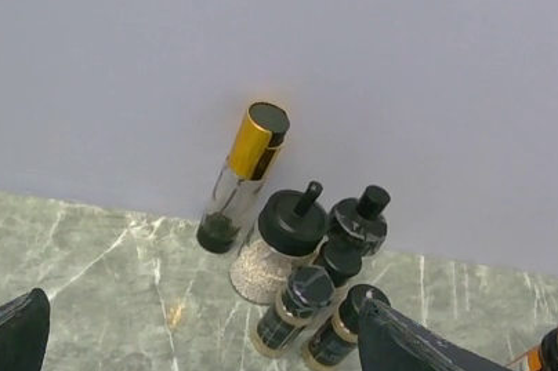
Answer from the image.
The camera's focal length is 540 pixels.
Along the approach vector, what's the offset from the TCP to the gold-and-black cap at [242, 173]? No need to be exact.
285 mm more.
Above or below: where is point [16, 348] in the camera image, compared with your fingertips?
Point [16, 348] appears below the fingertips in the camera image.
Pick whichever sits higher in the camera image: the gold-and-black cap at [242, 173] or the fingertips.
In the camera image, the gold-and-black cap at [242, 173] appears higher than the fingertips.
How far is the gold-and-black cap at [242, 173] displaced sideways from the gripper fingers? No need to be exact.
Something like 20 mm to the right.
